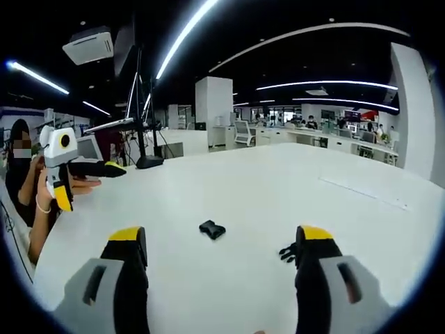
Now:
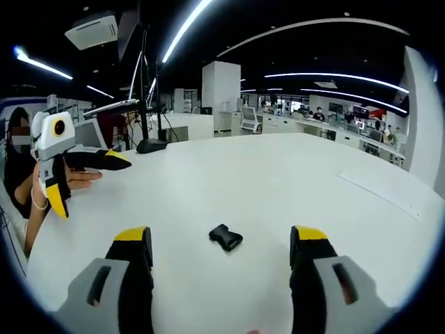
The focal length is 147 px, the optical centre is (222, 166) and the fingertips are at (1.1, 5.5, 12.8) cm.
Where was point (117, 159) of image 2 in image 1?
[115, 168]
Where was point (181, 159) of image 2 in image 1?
[178, 173]
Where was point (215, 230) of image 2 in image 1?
[203, 224]
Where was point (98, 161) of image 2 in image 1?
[98, 170]
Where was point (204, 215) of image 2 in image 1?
[198, 217]
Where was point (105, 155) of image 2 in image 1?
[104, 165]
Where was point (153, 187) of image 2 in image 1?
[152, 196]
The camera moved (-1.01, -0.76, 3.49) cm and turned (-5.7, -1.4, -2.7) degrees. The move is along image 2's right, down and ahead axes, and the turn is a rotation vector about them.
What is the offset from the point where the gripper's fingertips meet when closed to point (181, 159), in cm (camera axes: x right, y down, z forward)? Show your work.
In image 1: (178, 173)
Lens distortion: small
Without the rotation = (178, 173) rotated by (5.7, 1.4, 2.7) degrees = (182, 156)
Shift in y = 156 - 159 = -3 px, too small to triangulate
Depth by eye ~ 36.0 cm
Right of the camera ~ -10.2 cm
Down from the camera ~ -1.6 cm
From the fingertips = (right, down, depth) - fingertips = (-10.2, -1.6, 36.0) - (1.1, 5.5, 12.8) = (-11.3, -7.1, 23.2) cm
Between the fingers? no
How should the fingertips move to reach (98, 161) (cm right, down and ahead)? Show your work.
In image 1: (98, 170)
Lens distortion: too large to triangulate
Depth by eye ~ 18.7 cm
Right of the camera ~ -21.6 cm
Down from the camera ~ -0.9 cm
From the fingertips = (right, down, depth) - fingertips = (-21.6, -0.9, 18.7) - (1.1, 5.5, 12.8) = (-22.7, -6.4, 5.9) cm
Between the fingers? no
